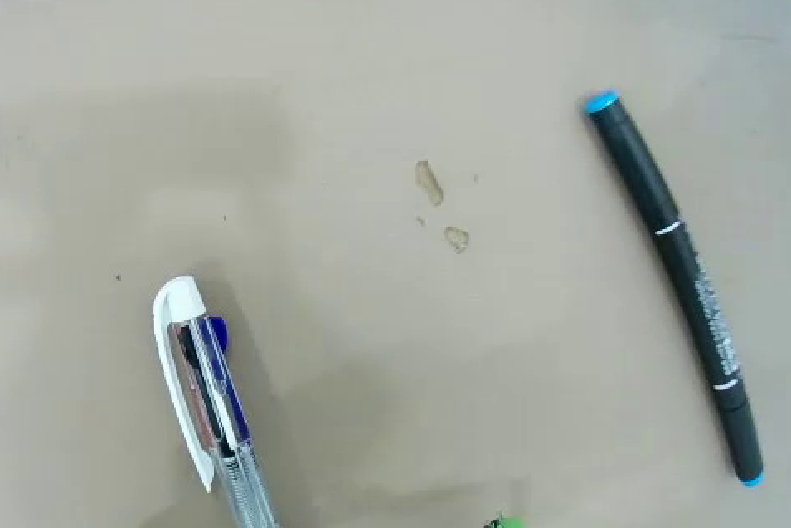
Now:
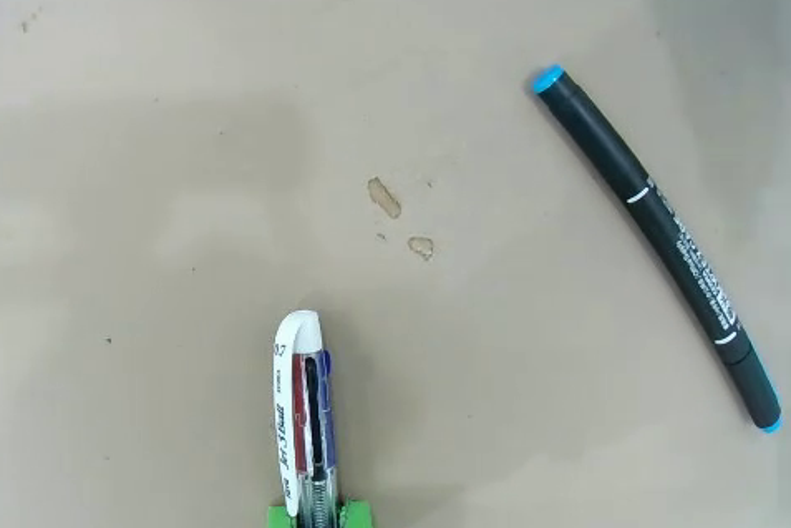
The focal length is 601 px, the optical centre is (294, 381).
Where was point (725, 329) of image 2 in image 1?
[726, 375]
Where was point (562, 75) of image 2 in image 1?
[616, 101]
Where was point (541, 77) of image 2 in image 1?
[595, 99]
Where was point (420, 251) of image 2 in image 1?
[454, 243]
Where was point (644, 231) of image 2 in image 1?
[666, 264]
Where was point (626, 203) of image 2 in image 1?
[653, 234]
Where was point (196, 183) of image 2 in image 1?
[245, 131]
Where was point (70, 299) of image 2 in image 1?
[87, 228]
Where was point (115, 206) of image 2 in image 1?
[156, 139]
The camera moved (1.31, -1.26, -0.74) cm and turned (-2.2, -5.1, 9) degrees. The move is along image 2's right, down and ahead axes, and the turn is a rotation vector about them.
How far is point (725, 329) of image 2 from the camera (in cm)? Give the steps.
Match in image 1: (726, 375)
Lens distortion: too large to triangulate
Estimated depth ≈ 13.3 cm
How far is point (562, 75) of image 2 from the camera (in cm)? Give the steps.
Match in image 1: (616, 101)
Lens distortion: too large to triangulate
Estimated depth ≈ 11.2 cm
